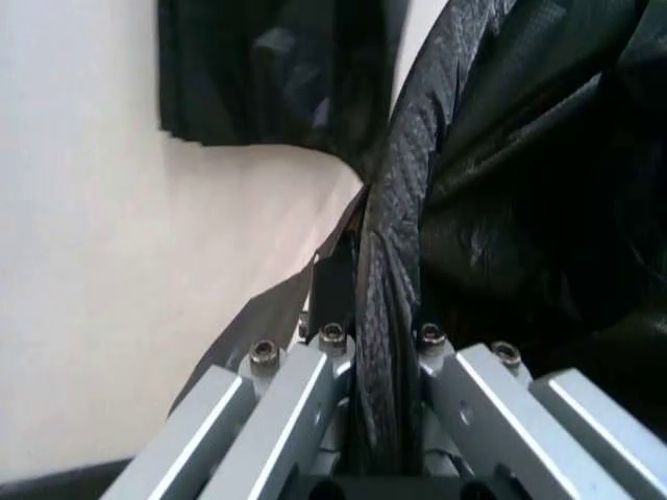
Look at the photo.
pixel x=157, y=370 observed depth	43.6 centimeters.
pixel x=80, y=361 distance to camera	39.6 centimeters.
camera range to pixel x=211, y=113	34.4 centimeters.
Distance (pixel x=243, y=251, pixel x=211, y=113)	13.9 centimeters.
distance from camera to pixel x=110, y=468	45.2 centimeters.
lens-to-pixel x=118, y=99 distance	33.6 centimeters.
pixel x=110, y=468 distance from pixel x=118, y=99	36.3 centimeters.
